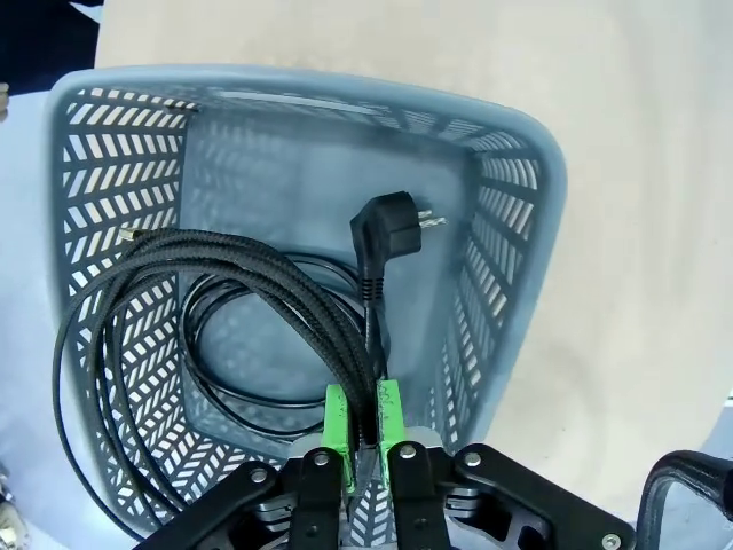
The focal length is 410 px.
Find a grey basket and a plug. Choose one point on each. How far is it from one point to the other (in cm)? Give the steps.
Grey basket: pixel (270, 155), depth: about 25.7 cm
Plug: pixel (387, 228), depth: about 22.1 cm
Difference across the image: about 9.1 cm
Depth difference = 25.7 - 22.1 = 3.6 cm
Straight-line distance = sqrt(difference across the image^2 + depth difference^2) = sqrt(9.1^2 + 3.6^2) = 9.8 cm
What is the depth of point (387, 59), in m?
0.231
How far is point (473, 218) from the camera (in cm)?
24.8
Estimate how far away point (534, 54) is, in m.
0.217
